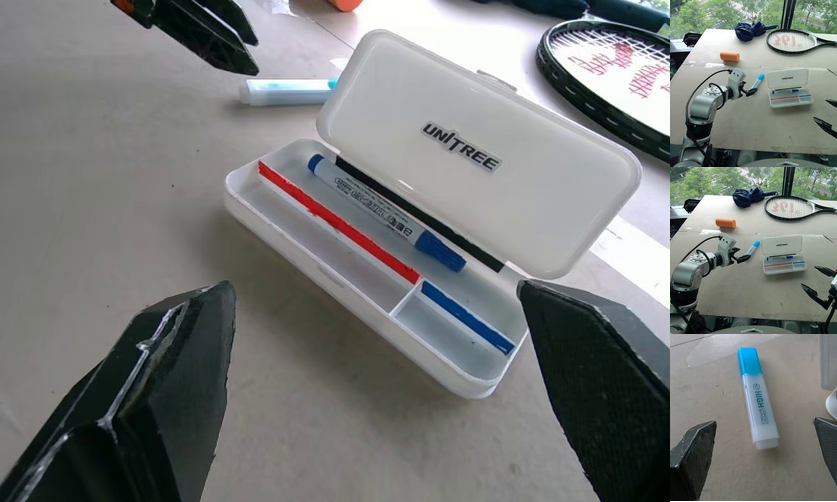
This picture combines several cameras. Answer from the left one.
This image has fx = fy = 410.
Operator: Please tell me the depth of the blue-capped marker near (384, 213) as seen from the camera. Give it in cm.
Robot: 27.5 centimeters.
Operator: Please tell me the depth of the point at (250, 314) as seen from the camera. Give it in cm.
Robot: 21.5 centimeters.
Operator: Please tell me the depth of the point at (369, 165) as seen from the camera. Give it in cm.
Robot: 28.6 centimeters.
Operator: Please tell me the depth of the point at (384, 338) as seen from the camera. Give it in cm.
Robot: 21.6 centimeters.
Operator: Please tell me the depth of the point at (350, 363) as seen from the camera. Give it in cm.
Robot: 20.6 centimeters.
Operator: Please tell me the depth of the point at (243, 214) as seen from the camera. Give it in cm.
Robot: 24.6 centimeters.
